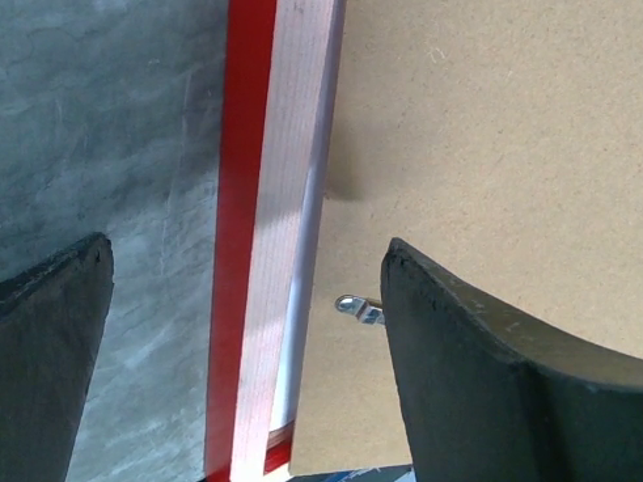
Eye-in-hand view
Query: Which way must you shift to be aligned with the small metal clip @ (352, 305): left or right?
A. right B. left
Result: A.
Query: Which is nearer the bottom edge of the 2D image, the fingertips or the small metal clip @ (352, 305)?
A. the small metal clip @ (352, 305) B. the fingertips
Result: A.
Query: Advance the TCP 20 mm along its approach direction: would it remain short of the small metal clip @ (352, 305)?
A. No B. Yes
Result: A.
